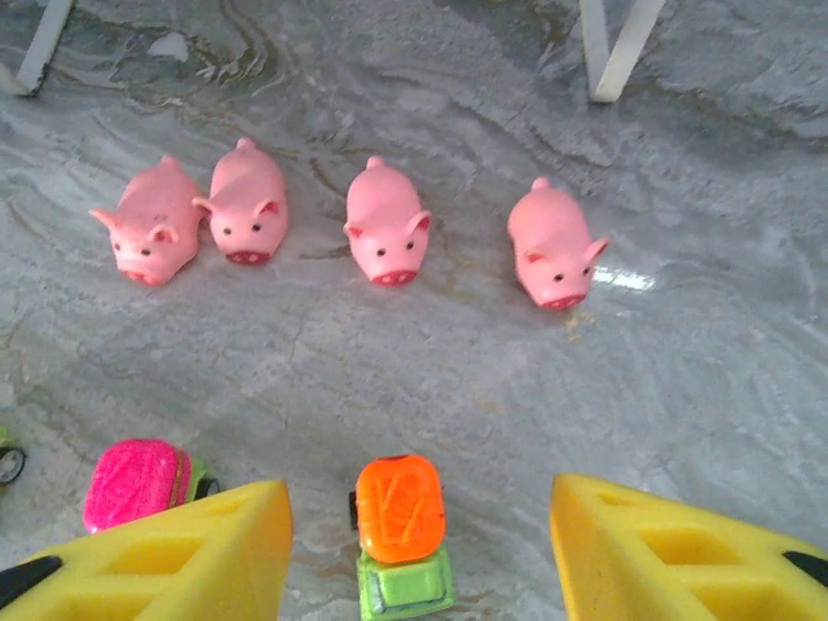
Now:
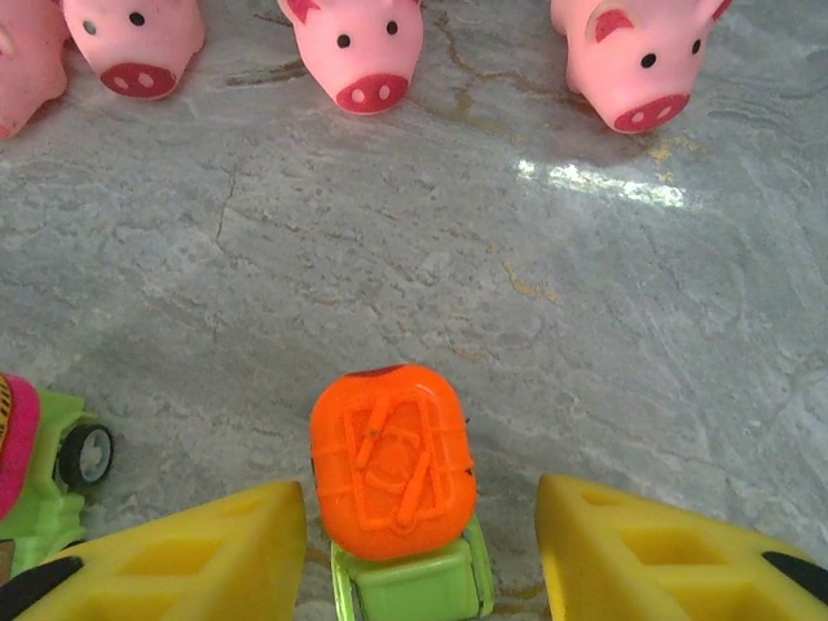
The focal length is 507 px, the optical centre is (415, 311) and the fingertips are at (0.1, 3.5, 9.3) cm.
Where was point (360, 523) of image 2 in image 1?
[382, 541]
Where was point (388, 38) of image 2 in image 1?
[407, 251]
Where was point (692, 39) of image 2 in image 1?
[583, 268]
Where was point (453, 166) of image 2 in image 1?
[442, 323]
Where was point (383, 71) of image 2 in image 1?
[402, 268]
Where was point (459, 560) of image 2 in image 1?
[434, 566]
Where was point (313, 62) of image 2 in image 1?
[361, 260]
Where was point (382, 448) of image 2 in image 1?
[395, 500]
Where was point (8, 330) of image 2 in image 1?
[151, 413]
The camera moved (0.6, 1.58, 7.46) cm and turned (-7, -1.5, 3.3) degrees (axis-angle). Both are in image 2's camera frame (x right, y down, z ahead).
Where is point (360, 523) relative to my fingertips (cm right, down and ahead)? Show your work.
Same point in image 1: (382, 541)
Lens distortion: small
Without the rotation = (382, 541) rotated by (7, 1.5, -3.3) degrees = (407, 471)
Disparity in y = 471 - 523 = -52 px
Pixels from centre = 471 - 311 = 160 px
Depth = (focal length × move down - pixels from centre × move ahead) / disparity = (507 × 1.58 - 160 × 7.46) / (-52) = (801.06 - 1193.6) / (-52) = -392.54 / (-52) = 7.5 cm
Right of the camera = (x - centre x) × depth / focal length = (360 - 415) × 7.5 / 507 = -0.8 cm
Down from the camera = (y - centre y) × depth / focal length = (523 - 311) × 7.5 / 507 = 3.1 cm
From the fingertips = (right, down, depth) - fingertips = (-0.8, 3.1, 7.5) - (0.1, 3.5, 9.3) = (-0.9, -0.4, -1.8) cm
Is that point where the fingertips would close? maybe
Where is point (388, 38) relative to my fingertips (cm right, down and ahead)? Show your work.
Same point in image 1: (407, 251)
Lens distortion: small
Without the rotation = (407, 251) rotated by (7, 1.5, -3.3) degrees = (415, 187)
Disparity in y = 187 - 38 = 149 px
Pixels from centre = 187 - 311 = -124 px
Depth = (focal length × move down - pixels from centre × move ahead) / disparity = (507 × 1.58 - (-124) × 7.46) / 149 = (801.06 - (-925.04)) / 149 = 1726.1 / 149 = 11.6 cm
Right of the camera = (x - centre x) × depth / focal length = (388 - 415) × 11.6 / 507 = -0.6 cm
Down from the camera = (y - centre y) × depth / focal length = (38 - 311) × 11.6 / 507 = -6.2 cm
From the fingertips = (right, down, depth) - fingertips = (-0.6, -6.2, 11.6) - (0.1, 3.5, 9.3) = (-0.7, -9.7, 2.3) cm
Is that point where the fingertips would close? no
